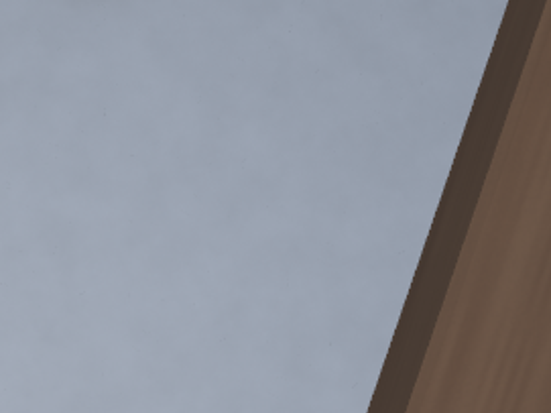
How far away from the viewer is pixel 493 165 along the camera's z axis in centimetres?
14.2

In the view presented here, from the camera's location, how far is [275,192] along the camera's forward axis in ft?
3.11

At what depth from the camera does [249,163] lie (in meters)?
0.95

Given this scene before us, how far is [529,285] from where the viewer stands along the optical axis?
0.14 meters

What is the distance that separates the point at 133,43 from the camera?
94.6 centimetres
